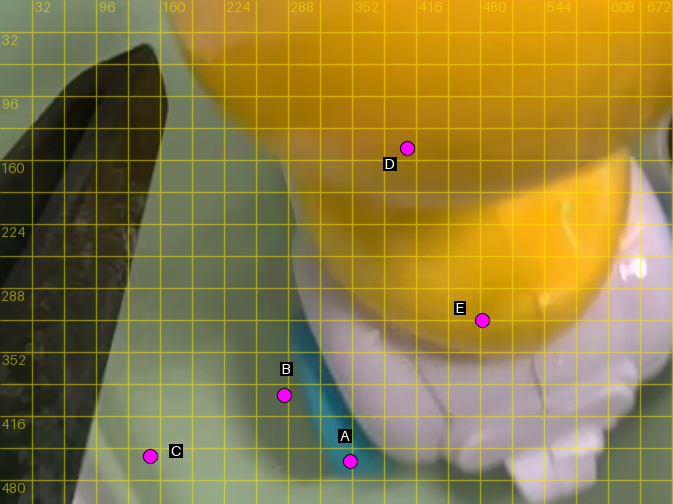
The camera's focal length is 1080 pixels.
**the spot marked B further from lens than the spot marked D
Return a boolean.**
True

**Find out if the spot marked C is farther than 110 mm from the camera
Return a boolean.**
True

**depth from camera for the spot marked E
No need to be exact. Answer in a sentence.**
Seen from the camera, the spot marked E lies at a depth of 121 mm.

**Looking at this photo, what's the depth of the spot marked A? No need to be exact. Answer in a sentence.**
The photo places the spot marked A at a depth of 150 mm.

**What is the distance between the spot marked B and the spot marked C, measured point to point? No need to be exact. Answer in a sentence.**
The spot marked C lies at a distance from the spot marked B of about 21 mm.

